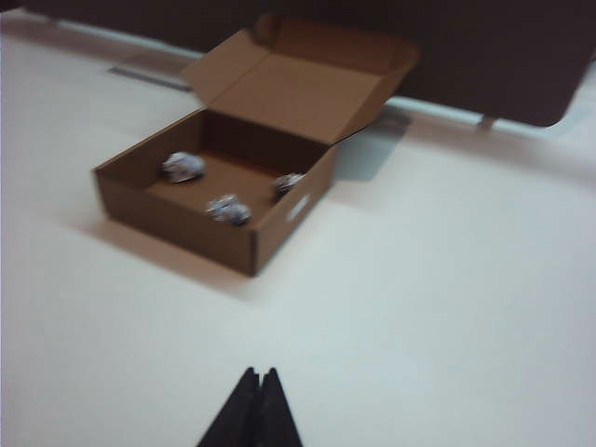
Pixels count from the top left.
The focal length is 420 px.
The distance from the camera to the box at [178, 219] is 42.6 cm.
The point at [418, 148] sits 63.9 cm from the camera.
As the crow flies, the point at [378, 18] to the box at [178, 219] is 46.4 cm.
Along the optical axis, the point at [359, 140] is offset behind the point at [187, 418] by 33.7 cm.
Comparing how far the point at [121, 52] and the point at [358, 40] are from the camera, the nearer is the point at [358, 40].
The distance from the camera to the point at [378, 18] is 66.4 cm.
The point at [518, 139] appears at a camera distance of 67.3 cm.
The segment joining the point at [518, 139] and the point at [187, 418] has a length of 62.0 cm.
